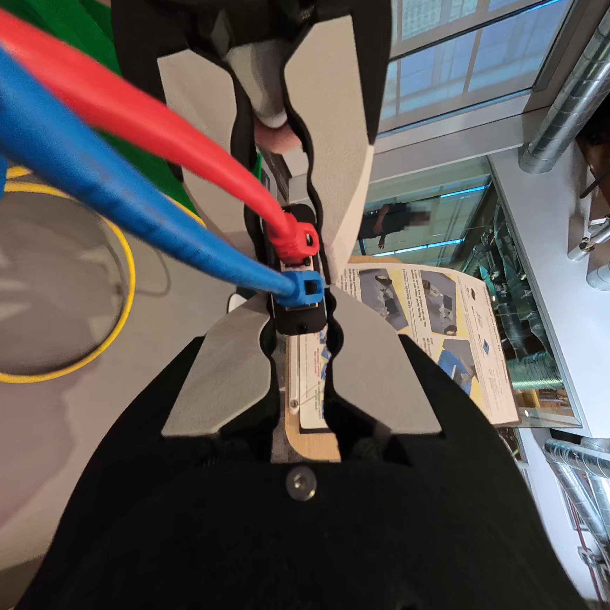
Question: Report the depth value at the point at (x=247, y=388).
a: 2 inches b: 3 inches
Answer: b

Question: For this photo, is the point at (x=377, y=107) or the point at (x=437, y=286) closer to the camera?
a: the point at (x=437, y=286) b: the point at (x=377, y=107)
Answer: b

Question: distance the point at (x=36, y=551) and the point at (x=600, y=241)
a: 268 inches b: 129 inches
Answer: b

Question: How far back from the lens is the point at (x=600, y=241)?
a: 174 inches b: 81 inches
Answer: b

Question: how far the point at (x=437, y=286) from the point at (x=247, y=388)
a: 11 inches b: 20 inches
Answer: b

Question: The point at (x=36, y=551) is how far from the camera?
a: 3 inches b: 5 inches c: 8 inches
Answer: c

